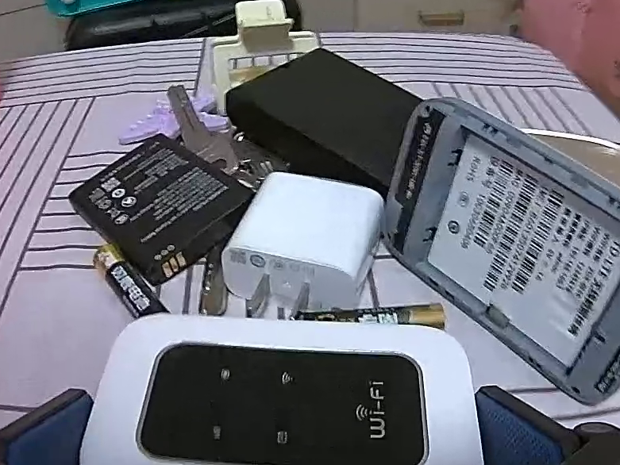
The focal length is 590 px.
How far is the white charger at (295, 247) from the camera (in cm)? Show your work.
Actual size ≈ 4.4 cm
Opposite edges: (230, 238), (373, 259)
Size in the image = √((373 - 230)² + (259 - 238)²) = 145 px
Distance = focal length · actual size / size in the image = 590 · 4.4 / 145 = 17.9 cm
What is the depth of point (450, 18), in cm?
108.2
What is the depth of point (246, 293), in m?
0.18
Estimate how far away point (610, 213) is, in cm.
13.3
